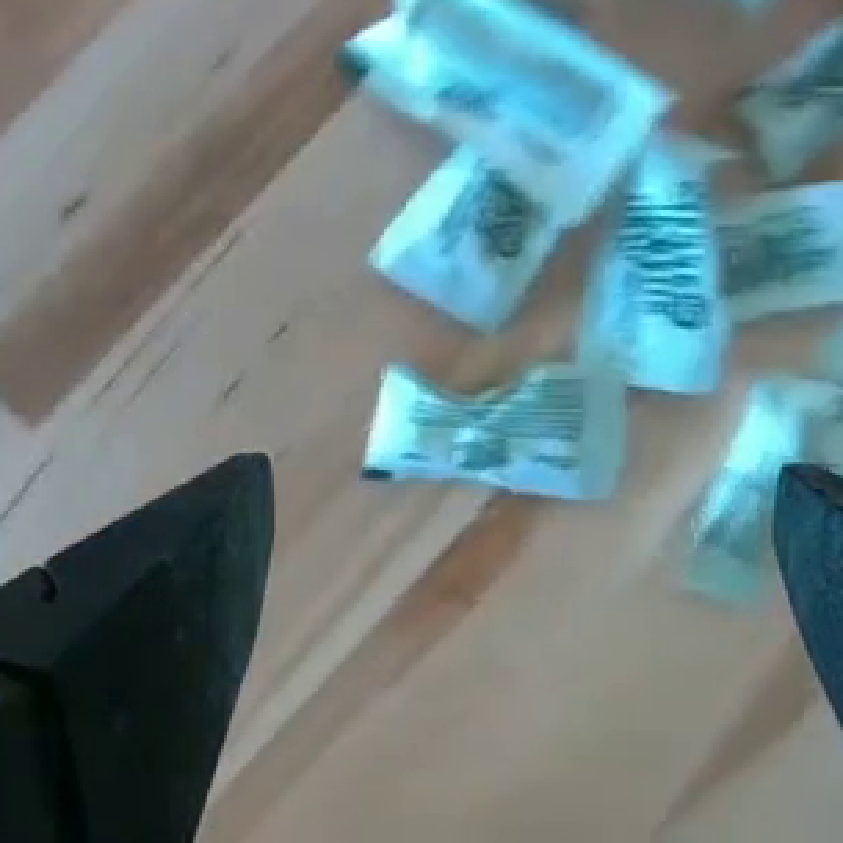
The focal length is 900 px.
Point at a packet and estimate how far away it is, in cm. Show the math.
Pixel: (534, 438)
Edges: (376, 412), (626, 438)
Size in pixels = sqrt((626 - 376)^2 + (438 - 412)^2) = 251 px
Real size ≈ 6.1 cm
Distance from the camera = focal length * real size / size in pixels = 900 * 6.1 / 251 = 21.9 cm
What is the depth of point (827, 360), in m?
0.231
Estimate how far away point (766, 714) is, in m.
0.247
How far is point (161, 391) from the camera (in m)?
0.191
